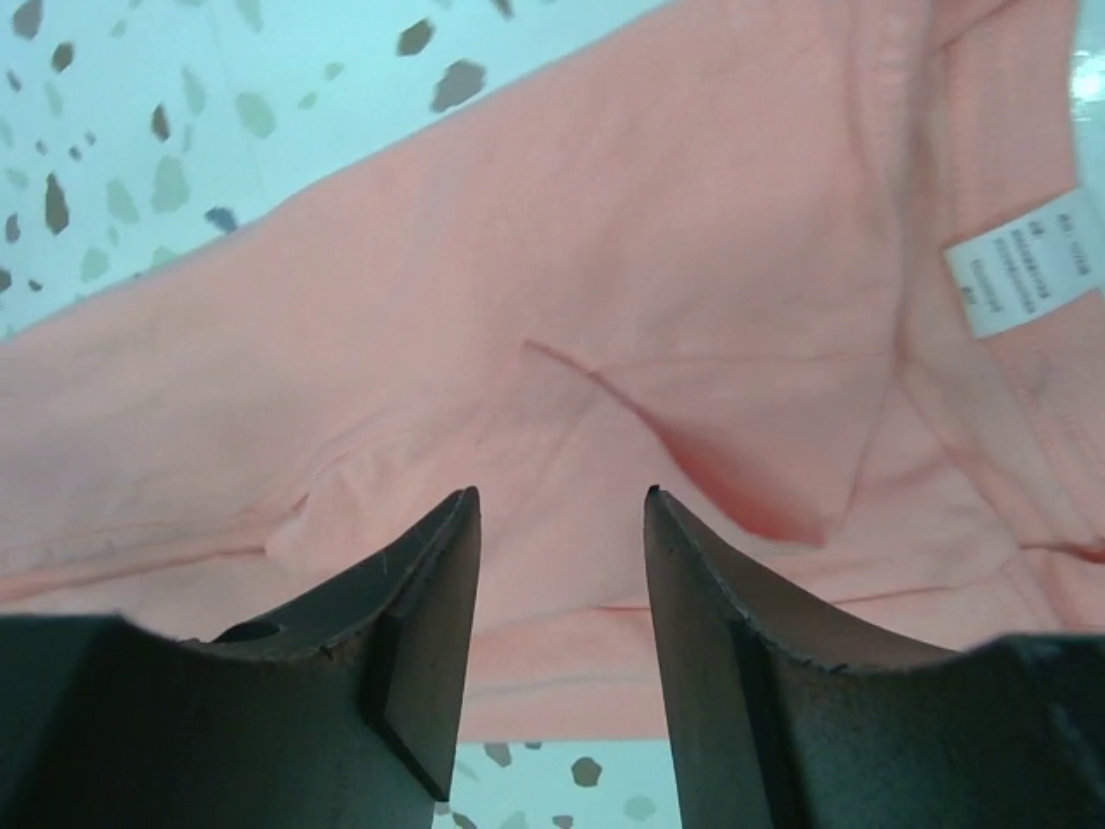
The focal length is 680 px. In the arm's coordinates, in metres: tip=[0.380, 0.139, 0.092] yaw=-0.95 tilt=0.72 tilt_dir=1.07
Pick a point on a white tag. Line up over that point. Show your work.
White tag: pixel (1019, 272)
Going straight down, the gripper lands at: (648, 426)
Gap right in the image ~ 0.096 m
Gap up in the image ~ 0.050 m
Image right, in the arm's axes = (cos(yaw), sin(yaw)) = (cos(-0.95), sin(-0.95)) = (0.582, -0.813)
Image up, in the arm's axes = (-sin(yaw), cos(yaw)) = (0.813, 0.582)
Move = gap right * image right + gap up * image up = 0.096 * (0.582, -0.813) + 0.050 * (0.813, 0.582) = (0.097, -0.049) m
Goal = tip + move = (0.380, 0.139) + (0.097, -0.049) = (0.477, 0.090) m
Distance to move = sqrt(0.097**2 + (-0.049)**2) = 0.109 m
Already lined up (within 0.02 m)? 0.109 >= 0.02, so no
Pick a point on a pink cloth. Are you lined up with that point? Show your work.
Pink cloth: pixel (658, 266)
Going straight down, the gripper lands at: (648, 426)
Gap right in the image ~ 0.002 m
Gap up in the image ~ 0.050 m
Image right, in the arm's axes = (cos(yaw), sin(yaw)) = (cos(-0.95), sin(-0.95)) = (0.582, -0.813)
Image up, in the arm's axes = (-sin(yaw), cos(yaw)) = (0.813, 0.582)
Move = gap right * image right + gap up * image up = 0.002 * (0.582, -0.813) + 0.050 * (0.813, 0.582) = (0.042, 0.027) m
Goal = tip + move = (0.380, 0.139) + (0.042, 0.027) = (0.422, 0.166) m
Distance to move = sqrt(0.042**2 + 0.027**2) = 0.050 m
Lined up (within 0.02 m)? 0.050 >= 0.02, so no
